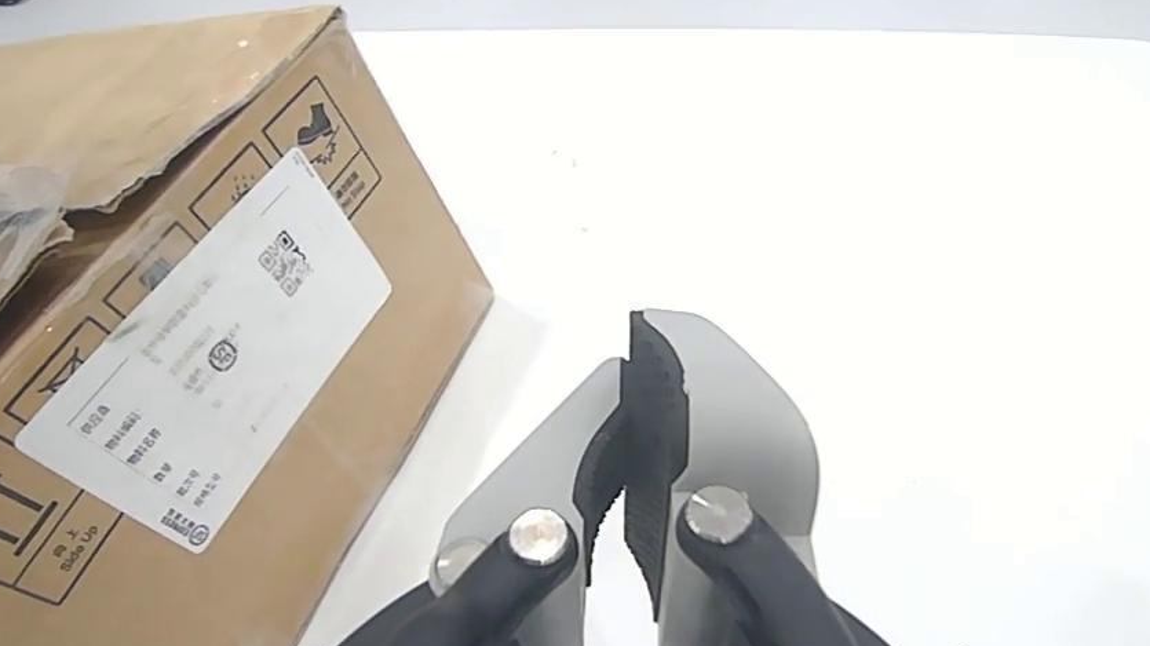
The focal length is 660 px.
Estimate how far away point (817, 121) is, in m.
0.397
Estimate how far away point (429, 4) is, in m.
2.080
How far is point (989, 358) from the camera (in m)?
0.280
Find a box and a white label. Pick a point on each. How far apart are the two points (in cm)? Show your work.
Box: at (164, 237), depth ≈ 20.0 cm
White label: at (201, 379), depth ≈ 21.8 cm
Gap in the image plane ≈ 4.4 cm
Depth gap = 21.8 - 20.0 = 1.8 cm
Distance = √(gap in the image plane² + depth gap²) = √(4.4² + 1.8²) = 4.8 cm
